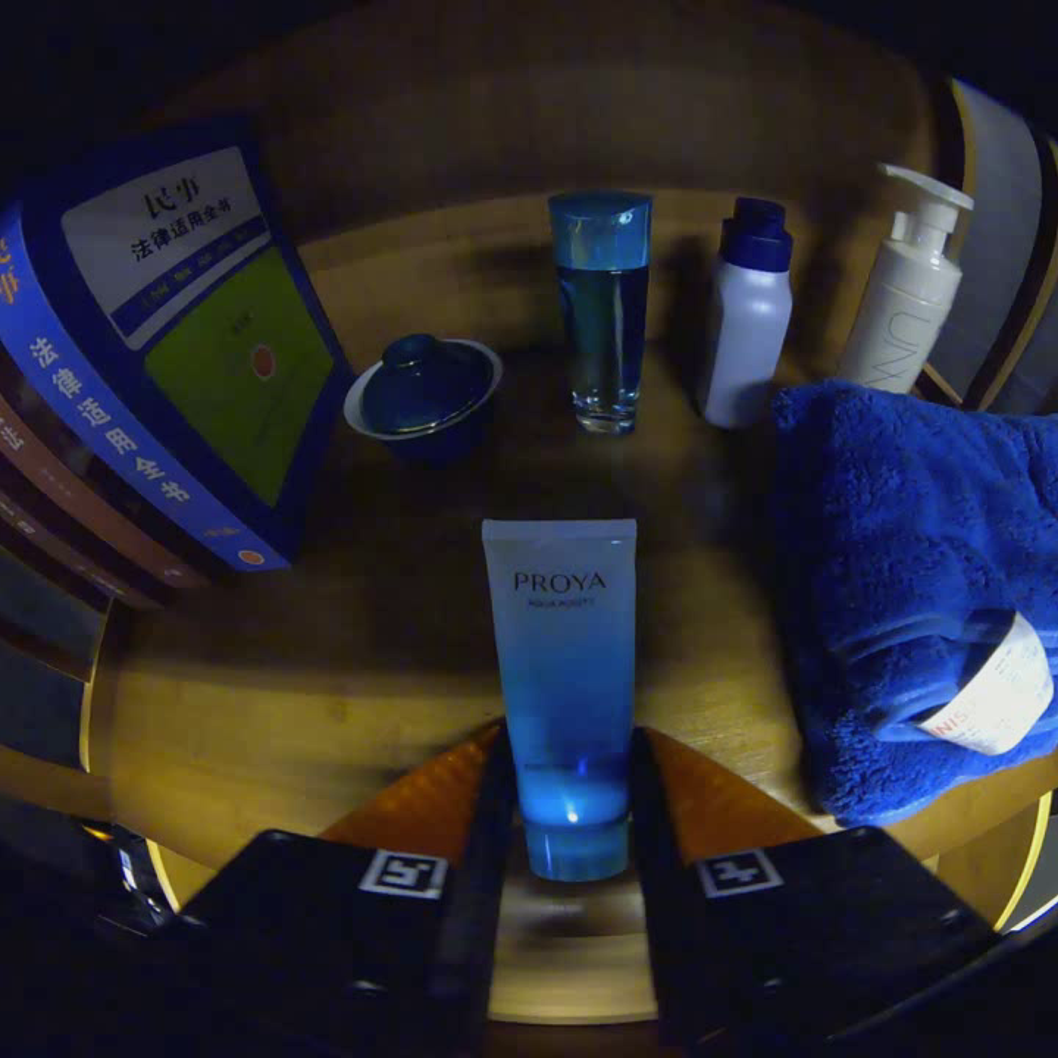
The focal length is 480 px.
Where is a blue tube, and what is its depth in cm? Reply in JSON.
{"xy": [565, 676], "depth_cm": 11.1}
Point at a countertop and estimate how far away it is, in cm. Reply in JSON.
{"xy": [285, 706], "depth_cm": 18.7}
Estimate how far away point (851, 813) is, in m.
0.119
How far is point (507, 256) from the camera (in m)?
0.221
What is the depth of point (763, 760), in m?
0.167
